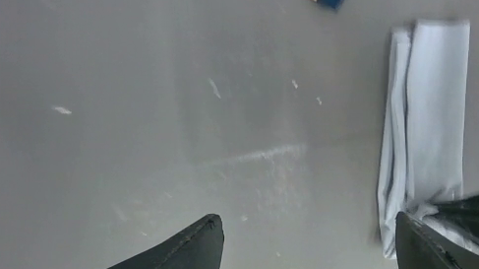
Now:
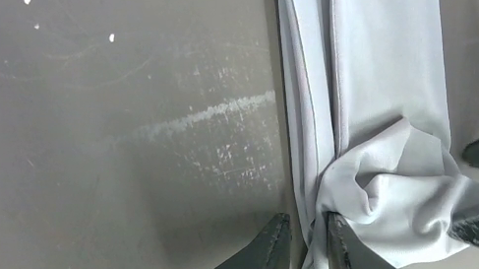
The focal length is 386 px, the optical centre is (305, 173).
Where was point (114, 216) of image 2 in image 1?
[300, 178]
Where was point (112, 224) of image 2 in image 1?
[299, 181]
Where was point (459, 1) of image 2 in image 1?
out of view
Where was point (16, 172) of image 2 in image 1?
[272, 153]
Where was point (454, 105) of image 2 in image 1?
[470, 146]
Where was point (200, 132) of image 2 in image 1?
[341, 145]
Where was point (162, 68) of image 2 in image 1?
[333, 114]
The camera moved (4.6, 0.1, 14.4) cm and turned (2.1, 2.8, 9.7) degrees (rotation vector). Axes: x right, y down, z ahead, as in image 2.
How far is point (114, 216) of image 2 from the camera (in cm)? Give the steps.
Match in image 1: (300, 178)
Lens distortion: small
With the camera's turn undone = (300, 178) rotated by (-2.1, -2.8, -9.7) degrees = (283, 194)
Disparity in x = 283 - 114 = 169 px
Pixels from centre = 283 - 305 = -22 px
Depth = (focal length * move right - pixels from centre * move ahead) / disparity = (386 * 4.6 - (-22) * 14.4) / 169 = (1775.6 - (-316.8)) / 169 = 2092.4 / 169 = 12.4 cm
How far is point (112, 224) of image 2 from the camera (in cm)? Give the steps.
Match in image 1: (299, 181)
Lens distortion: small
With the camera's turn undone = (299, 181) rotated by (-2.1, -2.8, -9.7) degrees = (283, 198)
Disparity in x = 283 - 112 = 171 px
Pixels from centre = 283 - 305 = -22 px
Depth = (focal length * move right - pixels from centre * move ahead) / disparity = (386 * 4.6 - (-22) * 14.4) / 171 = (1775.6 - (-316.8)) / 171 = 2092.4 / 171 = 12.2 cm
